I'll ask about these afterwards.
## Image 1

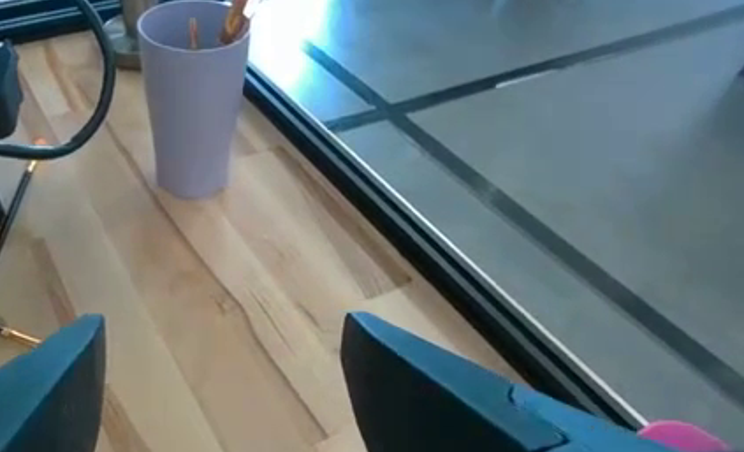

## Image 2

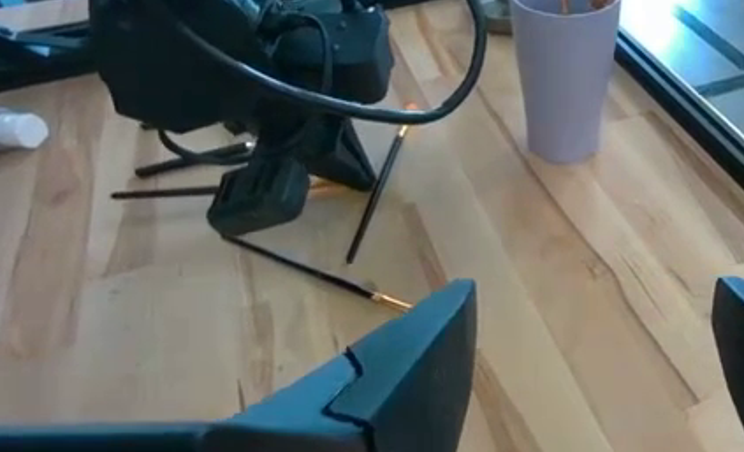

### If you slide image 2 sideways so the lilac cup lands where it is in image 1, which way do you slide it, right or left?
left

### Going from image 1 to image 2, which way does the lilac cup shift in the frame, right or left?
right

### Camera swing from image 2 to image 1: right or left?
right

